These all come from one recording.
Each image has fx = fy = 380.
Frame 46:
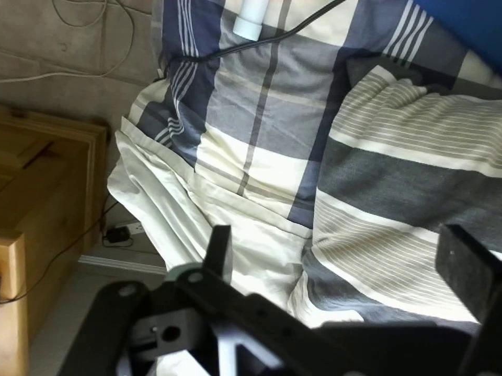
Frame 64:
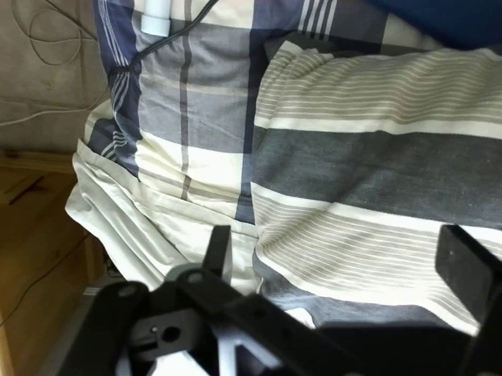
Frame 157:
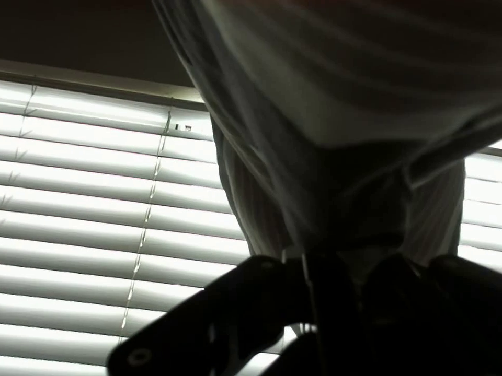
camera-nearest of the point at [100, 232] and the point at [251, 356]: point at [251, 356]
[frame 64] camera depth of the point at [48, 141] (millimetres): 1226
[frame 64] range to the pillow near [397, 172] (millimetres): 299
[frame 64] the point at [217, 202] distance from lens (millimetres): 532
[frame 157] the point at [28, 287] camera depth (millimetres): 633
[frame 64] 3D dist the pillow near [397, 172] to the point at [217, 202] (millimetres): 285
